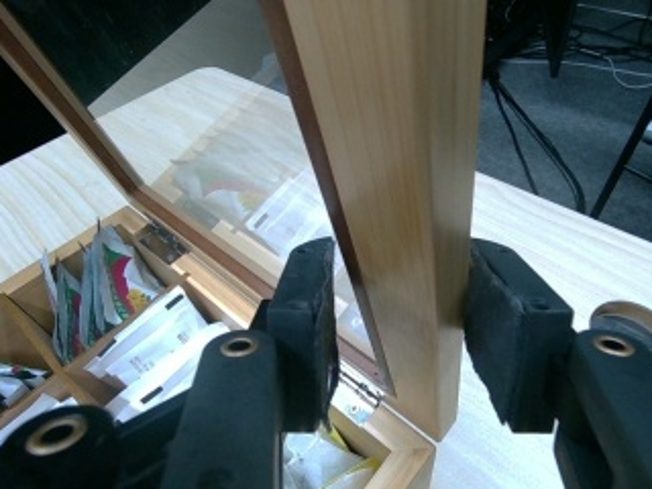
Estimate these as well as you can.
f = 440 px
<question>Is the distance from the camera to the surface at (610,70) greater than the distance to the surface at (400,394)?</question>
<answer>yep</answer>
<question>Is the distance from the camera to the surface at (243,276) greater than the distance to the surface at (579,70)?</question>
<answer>nope</answer>
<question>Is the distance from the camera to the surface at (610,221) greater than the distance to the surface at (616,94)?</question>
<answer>nope</answer>
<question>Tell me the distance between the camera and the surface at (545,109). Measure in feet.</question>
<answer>approximately 4.9ft</answer>
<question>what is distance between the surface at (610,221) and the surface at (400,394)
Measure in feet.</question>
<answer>approximately 4.0ft</answer>
